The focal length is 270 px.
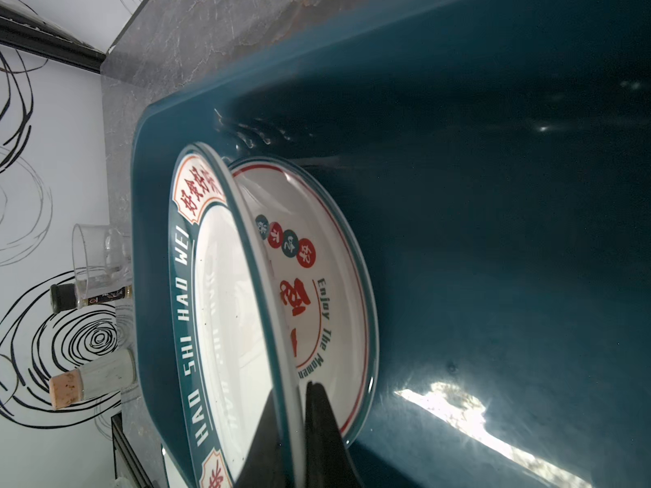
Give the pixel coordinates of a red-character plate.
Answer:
(336, 303)

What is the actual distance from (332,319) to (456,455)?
8.8cm

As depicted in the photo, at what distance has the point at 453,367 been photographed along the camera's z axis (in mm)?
144

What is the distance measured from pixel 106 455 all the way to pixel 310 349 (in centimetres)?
79.8

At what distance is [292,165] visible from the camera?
15.0 centimetres

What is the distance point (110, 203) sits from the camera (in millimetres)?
492

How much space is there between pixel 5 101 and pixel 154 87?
1.151 feet

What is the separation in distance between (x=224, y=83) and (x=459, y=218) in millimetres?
133

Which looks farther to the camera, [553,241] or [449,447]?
[449,447]

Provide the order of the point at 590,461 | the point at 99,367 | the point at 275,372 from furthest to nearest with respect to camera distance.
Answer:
the point at 99,367 → the point at 590,461 → the point at 275,372

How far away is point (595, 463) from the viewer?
11.6cm

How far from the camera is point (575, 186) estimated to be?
11.2 cm

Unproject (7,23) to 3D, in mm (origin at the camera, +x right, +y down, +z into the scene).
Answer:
(-538, -351, 400)

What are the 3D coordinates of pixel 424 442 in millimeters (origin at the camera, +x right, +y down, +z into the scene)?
(52, 101, 156)

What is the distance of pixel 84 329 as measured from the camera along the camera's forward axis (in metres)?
0.538

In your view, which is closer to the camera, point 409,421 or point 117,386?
point 409,421

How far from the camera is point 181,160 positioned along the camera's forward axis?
0.141m

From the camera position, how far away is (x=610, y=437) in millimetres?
113
